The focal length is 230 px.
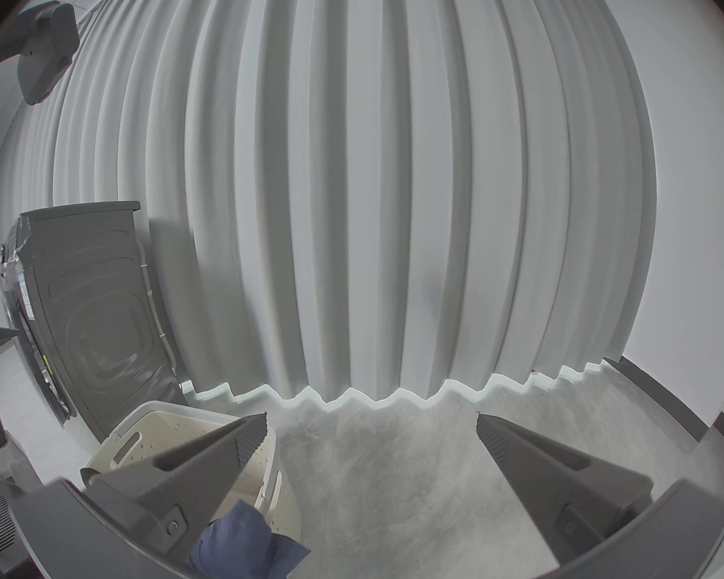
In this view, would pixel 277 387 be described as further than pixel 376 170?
Yes

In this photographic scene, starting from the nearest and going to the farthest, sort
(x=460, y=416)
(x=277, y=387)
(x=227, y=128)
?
(x=227, y=128) < (x=460, y=416) < (x=277, y=387)

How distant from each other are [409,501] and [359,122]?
3.688 feet

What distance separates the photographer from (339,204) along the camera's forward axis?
0.698 m

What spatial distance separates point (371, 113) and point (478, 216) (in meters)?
0.481

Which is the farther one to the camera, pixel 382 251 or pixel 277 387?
pixel 277 387

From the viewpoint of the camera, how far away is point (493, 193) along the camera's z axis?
66.2 cm

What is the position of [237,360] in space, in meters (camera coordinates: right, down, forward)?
(-0.511, 0.284, 0.828)

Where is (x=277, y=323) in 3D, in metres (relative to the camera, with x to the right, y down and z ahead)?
(-0.296, 0.119, 0.762)

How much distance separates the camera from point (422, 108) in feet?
1.961

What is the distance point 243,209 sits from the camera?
0.696 m

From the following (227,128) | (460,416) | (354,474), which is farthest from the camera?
(460,416)

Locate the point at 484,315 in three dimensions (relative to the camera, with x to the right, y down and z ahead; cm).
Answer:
(45.5, 9.2, 77.5)

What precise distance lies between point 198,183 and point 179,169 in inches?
6.98

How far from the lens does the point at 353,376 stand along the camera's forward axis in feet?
2.901

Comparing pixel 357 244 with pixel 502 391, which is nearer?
pixel 357 244

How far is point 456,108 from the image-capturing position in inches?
21.97

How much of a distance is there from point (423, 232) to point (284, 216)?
0.457m

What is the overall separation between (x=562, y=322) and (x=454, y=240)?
0.664 m

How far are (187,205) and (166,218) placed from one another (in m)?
0.093

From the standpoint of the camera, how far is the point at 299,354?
2.813 feet

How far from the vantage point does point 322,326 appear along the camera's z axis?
2.469 feet

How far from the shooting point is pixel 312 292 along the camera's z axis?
0.730 metres
